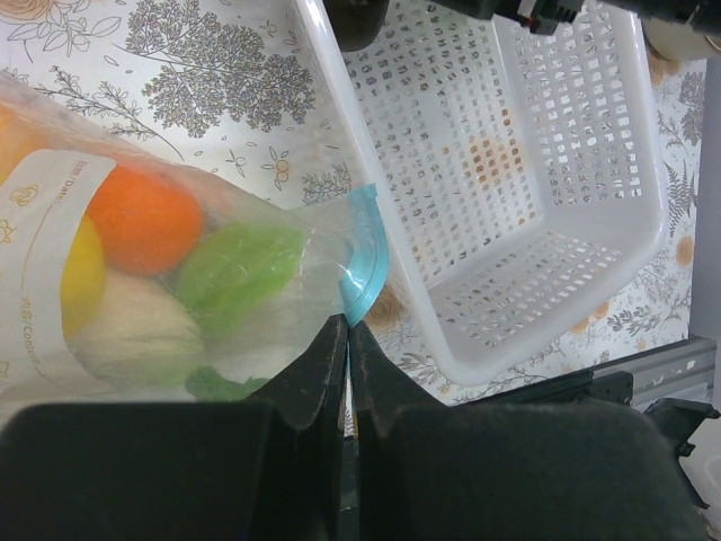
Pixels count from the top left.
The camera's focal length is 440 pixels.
**Question:** Is point 149,260 further away from the camera than point 641,82?
**Answer:** No

**Question:** Camera-to-point 412,118 range?
**Answer:** 37.5 cm

**Question:** Roughly how far is point 487,338 from point 149,260 in the actual scene?
**Answer:** 24.1 cm

**Question:** Let me check the distance from point 626,373 to point 641,82.
**Answer:** 35.7 cm

**Question:** Point 487,338 — depth?
**Answer:** 33.4 cm

**Question:** depth check: point 626,373 vs point 113,211, which is farther
**Answer:** Point 626,373

